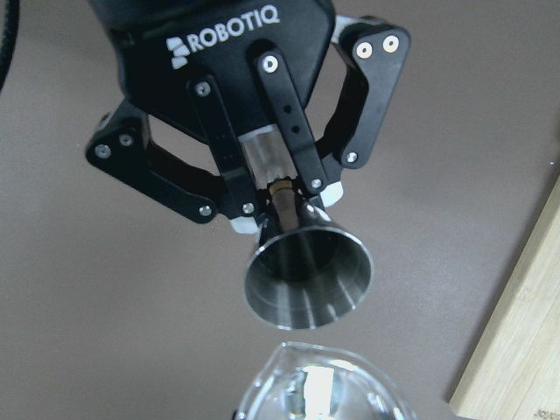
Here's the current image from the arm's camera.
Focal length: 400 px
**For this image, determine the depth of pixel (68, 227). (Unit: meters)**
I'd estimate 0.34 m.

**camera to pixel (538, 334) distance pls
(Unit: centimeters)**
Somewhere near 40 cm.

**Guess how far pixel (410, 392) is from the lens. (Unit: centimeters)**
I'd say 42 cm.

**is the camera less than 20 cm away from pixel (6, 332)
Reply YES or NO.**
NO.

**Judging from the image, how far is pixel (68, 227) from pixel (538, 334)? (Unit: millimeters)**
The distance is about 448 mm.

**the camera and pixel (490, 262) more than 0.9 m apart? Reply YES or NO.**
NO.

